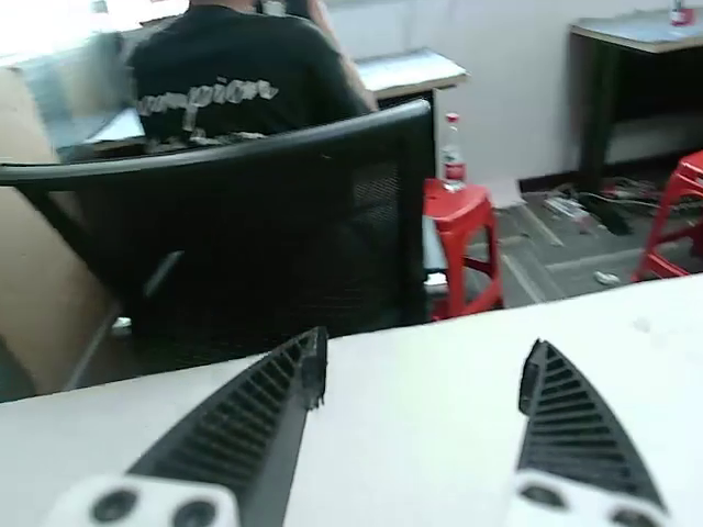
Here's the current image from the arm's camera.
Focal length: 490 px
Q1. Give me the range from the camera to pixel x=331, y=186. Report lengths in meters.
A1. Roughly 0.609 m.

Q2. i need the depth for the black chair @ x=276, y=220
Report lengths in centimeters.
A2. Looks like 64.1 cm.

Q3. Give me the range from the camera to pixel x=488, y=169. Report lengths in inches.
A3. Close to 86.3 in.

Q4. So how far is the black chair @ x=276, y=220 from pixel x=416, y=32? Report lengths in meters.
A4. Somewhere around 1.523 m.

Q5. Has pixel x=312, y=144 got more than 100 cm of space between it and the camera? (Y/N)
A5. N.

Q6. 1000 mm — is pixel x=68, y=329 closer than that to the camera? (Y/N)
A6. N.

